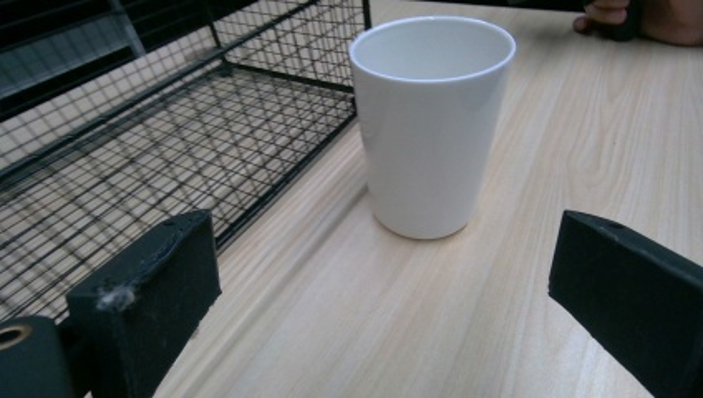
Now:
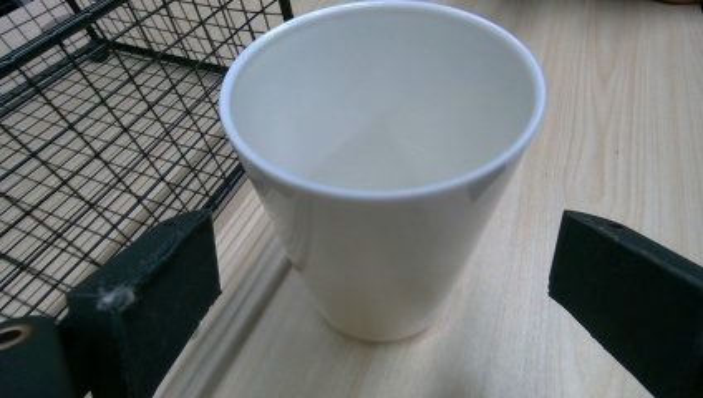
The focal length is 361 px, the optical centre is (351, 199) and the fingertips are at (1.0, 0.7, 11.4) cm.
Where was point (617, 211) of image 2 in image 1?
[608, 180]
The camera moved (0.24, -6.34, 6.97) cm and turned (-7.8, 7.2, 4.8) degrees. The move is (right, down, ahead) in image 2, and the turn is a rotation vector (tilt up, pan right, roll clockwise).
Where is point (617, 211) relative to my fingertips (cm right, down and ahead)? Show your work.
Match in image 1: (608, 180)
Lens distortion: small
With the camera's turn undone = (608, 180) rotated by (7.8, -7.2, -4.8) degrees = (545, 115)
Disparity in y = 115 - 211 = -96 px
Pixels from centre = 115 - 199 = -84 px
Depth = (focal length * move down - pixels from centre * move ahead) / disparity = (361 * (-6.34) - (-84) * 6.97) / (-96) = (-2288.74 - (-585.48)) / (-96) = -1703.26 / (-96) = 17.7 cm
Right of the camera ≈ 13.2 cm
Down from the camera ≈ 0.6 cm
From the fingertips = (right, down, depth) - fingertips = (13.2, 0.6, 17.7) - (1.0, 0.7, 11.4) = (12.2, -0.1, 6.3) cm
Would the fingertips close on that exact spot? no
